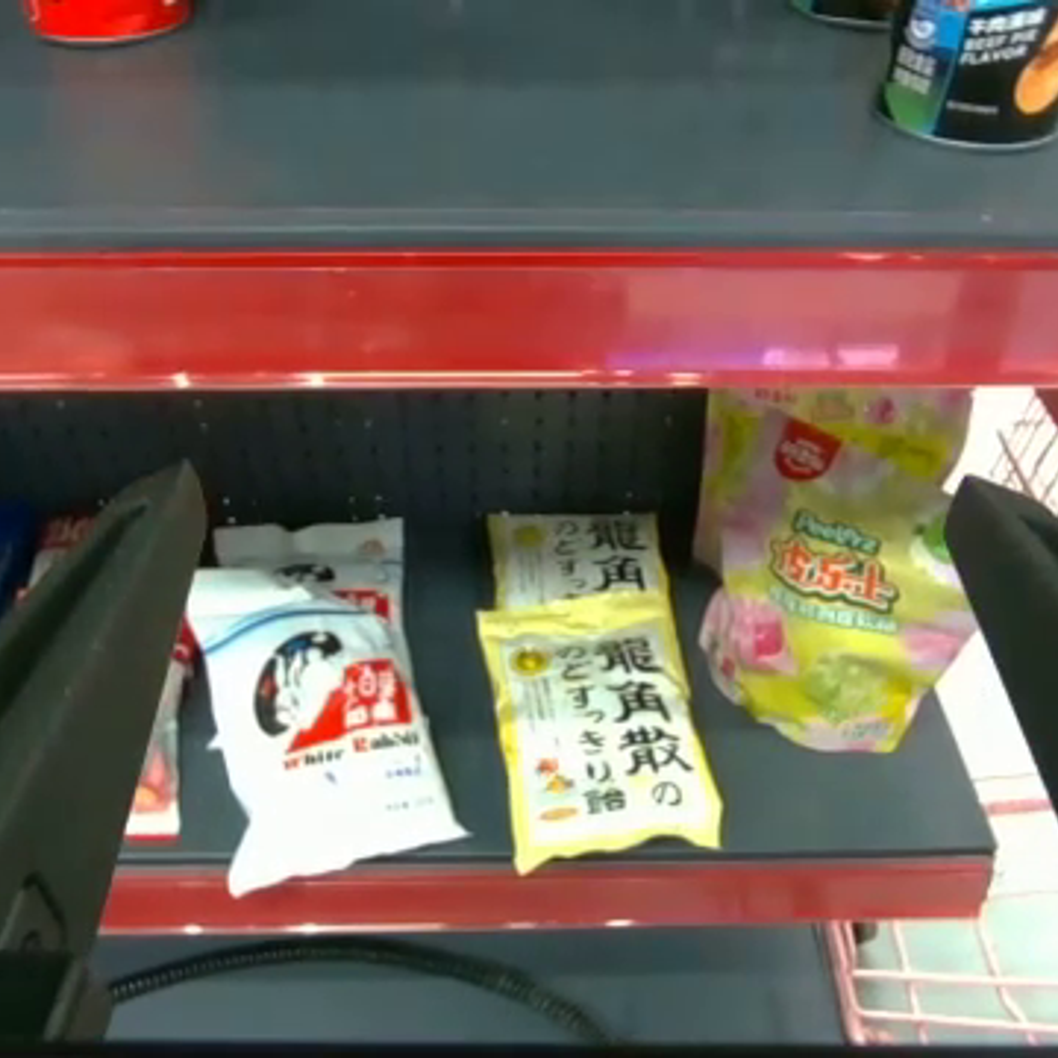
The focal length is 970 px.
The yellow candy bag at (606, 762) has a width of 116 mm.
